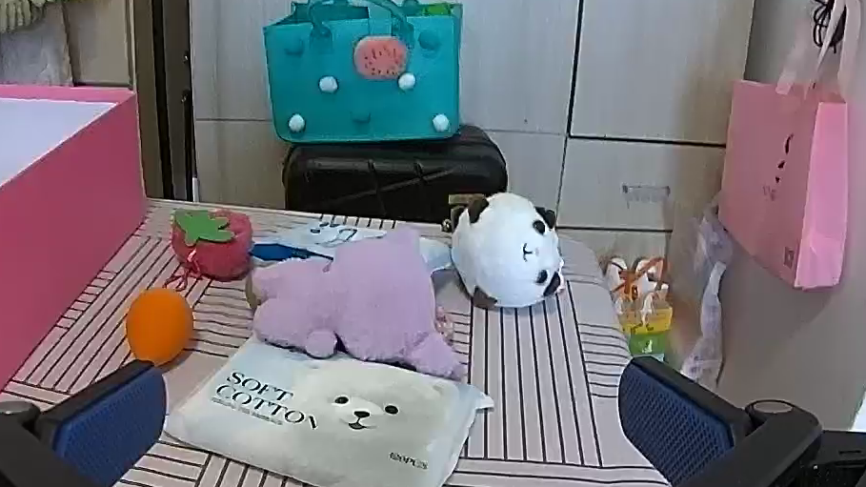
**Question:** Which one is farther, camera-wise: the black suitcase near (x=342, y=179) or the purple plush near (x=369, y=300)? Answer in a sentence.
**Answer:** Of the black suitcase near (x=342, y=179) and the purple plush near (x=369, y=300), the one farther from the camera is the black suitcase.

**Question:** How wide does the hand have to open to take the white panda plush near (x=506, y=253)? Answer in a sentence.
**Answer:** Edge to edge, the white panda plush near (x=506, y=253) spans 2.7 in.

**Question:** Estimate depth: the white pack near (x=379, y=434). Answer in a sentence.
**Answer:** The camera sees the white pack near (x=379, y=434) at a depth of 12.3 in.

